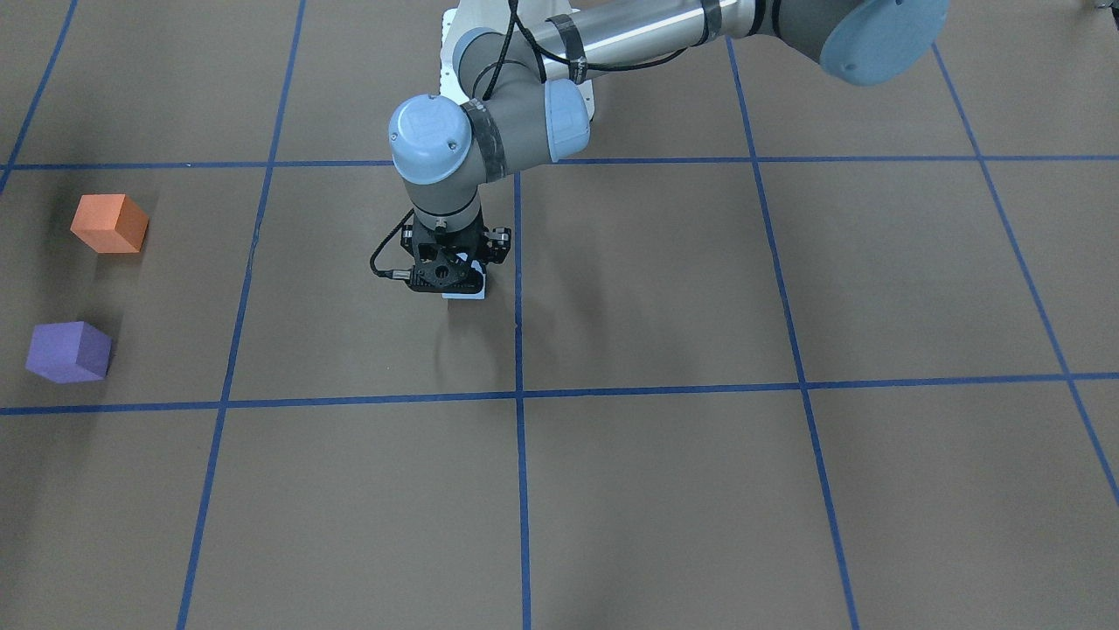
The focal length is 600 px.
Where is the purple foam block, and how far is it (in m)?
(67, 352), 0.765 m
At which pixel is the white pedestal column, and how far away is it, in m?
(503, 16), 0.910 m
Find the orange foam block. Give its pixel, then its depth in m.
(106, 223), 0.843 m
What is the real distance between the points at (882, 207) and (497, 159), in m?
0.726
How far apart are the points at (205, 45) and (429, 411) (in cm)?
80.0
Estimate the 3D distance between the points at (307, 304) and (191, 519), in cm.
31.1
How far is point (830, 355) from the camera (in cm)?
88.2
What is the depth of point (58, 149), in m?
0.961
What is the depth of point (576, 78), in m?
0.703
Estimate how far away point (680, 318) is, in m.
0.891
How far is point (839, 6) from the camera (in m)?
0.627
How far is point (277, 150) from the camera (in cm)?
98.1
